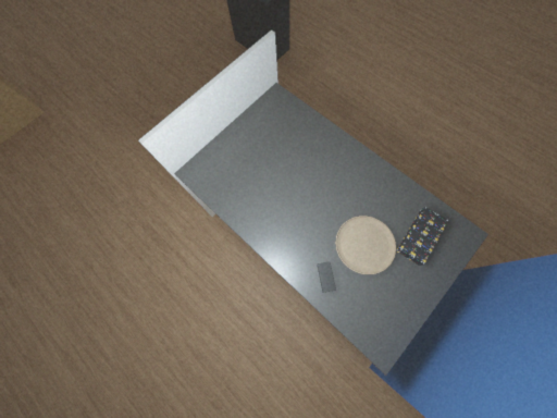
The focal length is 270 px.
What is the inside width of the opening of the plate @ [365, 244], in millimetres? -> 237
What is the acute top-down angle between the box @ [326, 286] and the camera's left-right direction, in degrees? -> 81
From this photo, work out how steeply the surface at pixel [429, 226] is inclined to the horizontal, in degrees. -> 0
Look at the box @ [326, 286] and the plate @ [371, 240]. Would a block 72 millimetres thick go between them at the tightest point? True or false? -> False.
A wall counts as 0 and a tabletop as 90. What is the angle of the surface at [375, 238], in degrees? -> 90
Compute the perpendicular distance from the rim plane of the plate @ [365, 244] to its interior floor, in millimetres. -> 15
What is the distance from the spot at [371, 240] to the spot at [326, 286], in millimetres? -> 274
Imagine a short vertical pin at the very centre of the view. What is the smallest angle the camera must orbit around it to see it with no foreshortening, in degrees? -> 71
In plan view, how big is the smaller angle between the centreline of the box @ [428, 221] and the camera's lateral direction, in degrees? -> 54
